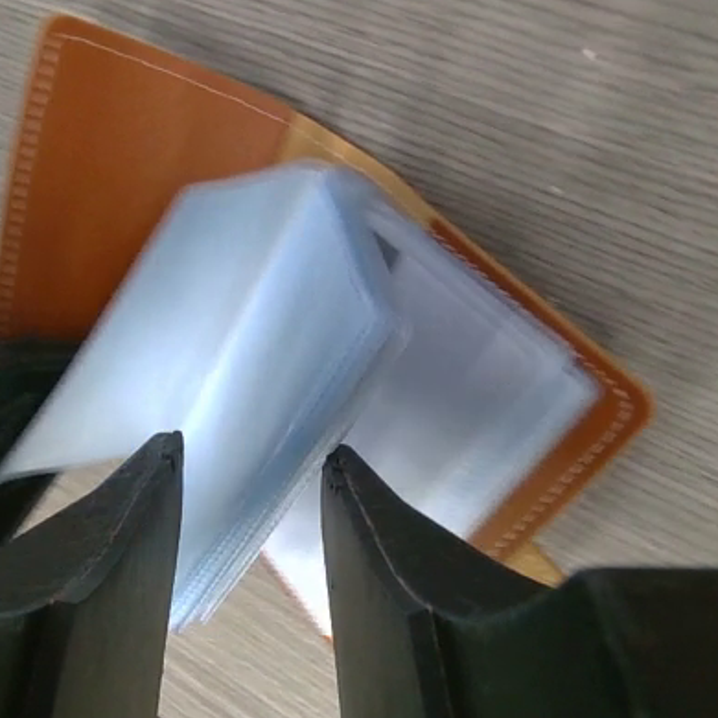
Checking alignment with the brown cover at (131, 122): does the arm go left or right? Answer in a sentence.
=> In the photo, the brown cover at (131, 122) is found to the left of the gripper.
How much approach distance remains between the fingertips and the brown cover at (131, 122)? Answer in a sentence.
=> The approach-axis offset between the TCP and the brown cover at (131, 122) is 2.3 in.
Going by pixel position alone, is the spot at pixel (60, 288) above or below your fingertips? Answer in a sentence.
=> The spot at pixel (60, 288) appears above the fingertips in the image.
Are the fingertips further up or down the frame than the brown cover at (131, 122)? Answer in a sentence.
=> In the frame, the fingertips appear further down.
